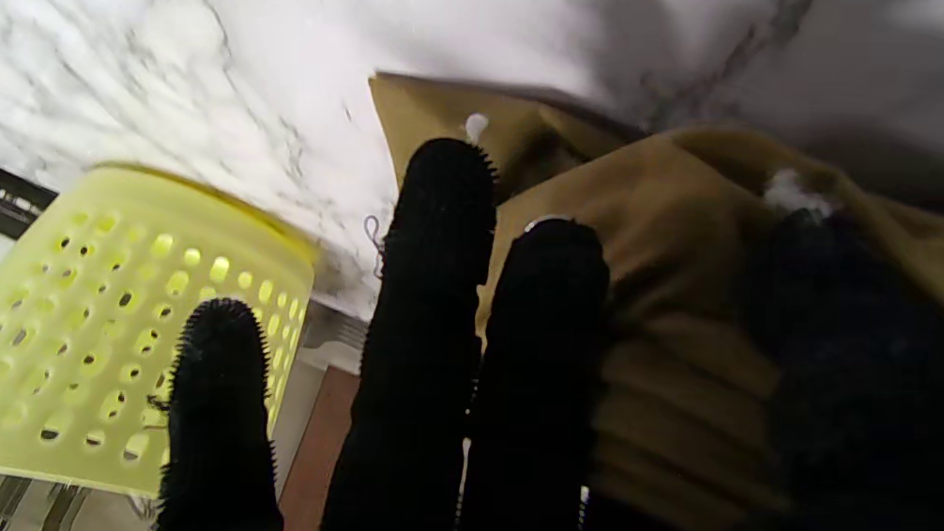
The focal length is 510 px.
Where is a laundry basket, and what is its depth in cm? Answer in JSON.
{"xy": [35, 376], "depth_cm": 25.2}
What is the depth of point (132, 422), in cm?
26.5
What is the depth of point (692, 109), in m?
0.16
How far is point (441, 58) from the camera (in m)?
0.17
